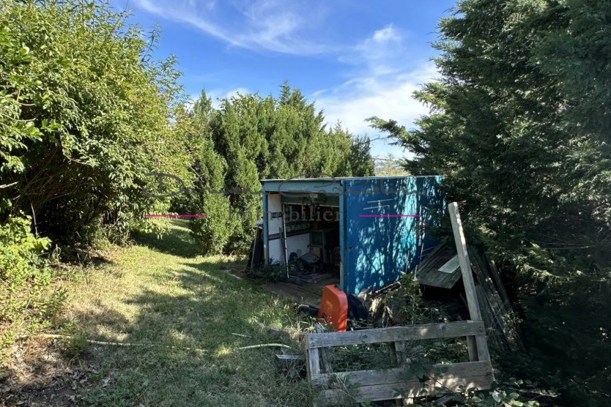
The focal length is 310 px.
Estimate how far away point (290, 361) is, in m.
3.111
